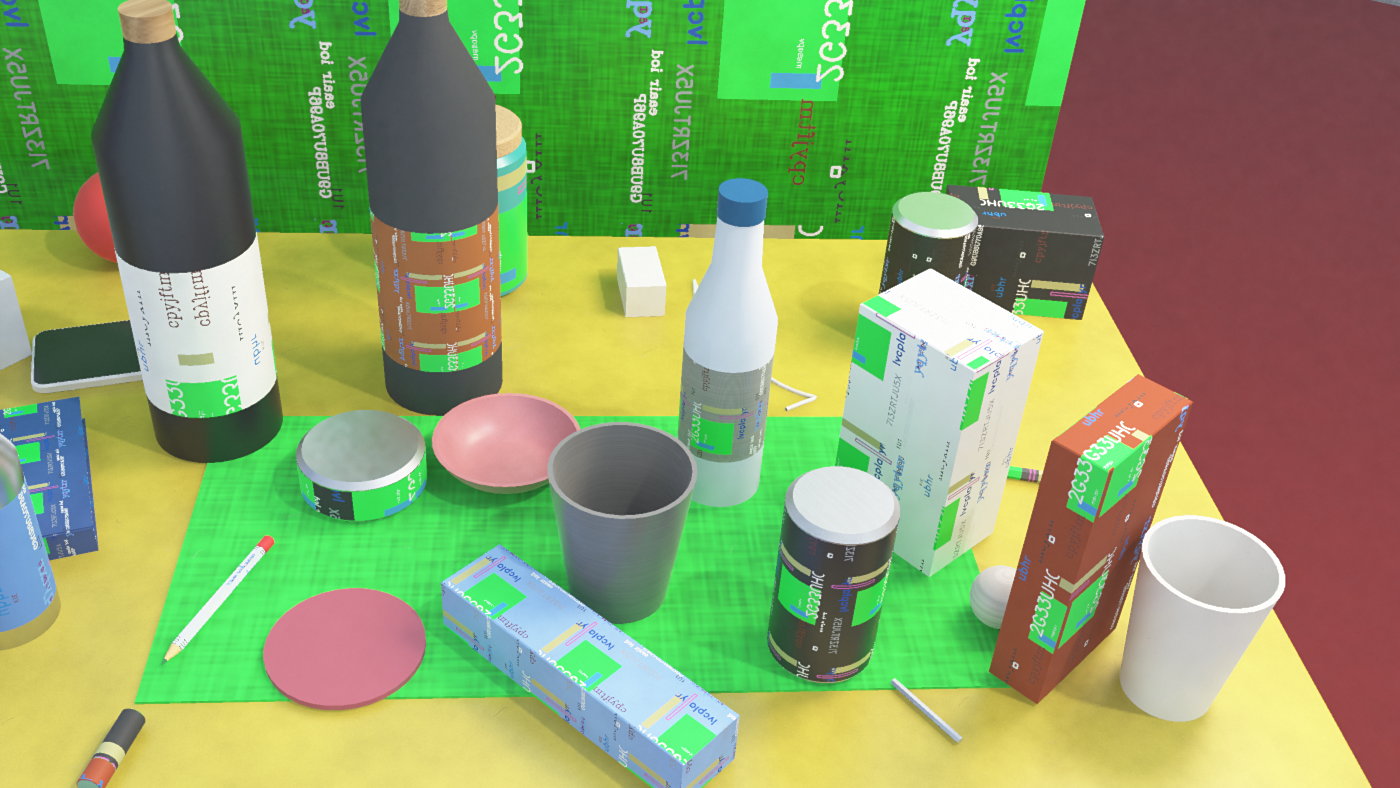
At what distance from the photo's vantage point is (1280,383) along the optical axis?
2271 mm

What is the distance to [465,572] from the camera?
86.0 cm

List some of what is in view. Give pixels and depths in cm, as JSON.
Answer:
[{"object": "pencil", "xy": [219, 597], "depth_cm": 87.4}, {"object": "can", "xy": [831, 573], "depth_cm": 80.0}]

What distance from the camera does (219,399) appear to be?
3.135 ft

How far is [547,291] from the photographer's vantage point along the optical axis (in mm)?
1187

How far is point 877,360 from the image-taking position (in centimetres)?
89.5

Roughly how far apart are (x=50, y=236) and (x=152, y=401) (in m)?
0.329

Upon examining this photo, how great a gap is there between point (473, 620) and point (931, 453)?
0.300 meters

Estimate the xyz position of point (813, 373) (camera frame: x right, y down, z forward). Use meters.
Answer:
(0.089, -0.016, 1.117)

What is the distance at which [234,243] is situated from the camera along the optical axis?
904mm

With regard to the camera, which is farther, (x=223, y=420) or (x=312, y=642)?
(x=223, y=420)

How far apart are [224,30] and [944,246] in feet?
2.177

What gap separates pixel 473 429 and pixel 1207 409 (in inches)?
59.88

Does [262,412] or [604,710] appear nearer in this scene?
[604,710]

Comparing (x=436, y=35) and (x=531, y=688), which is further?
(x=436, y=35)

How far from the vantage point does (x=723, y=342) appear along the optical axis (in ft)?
2.948

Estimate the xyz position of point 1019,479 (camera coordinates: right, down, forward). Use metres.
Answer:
(0.231, 0.062, 1.026)

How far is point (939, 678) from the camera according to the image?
86.8cm
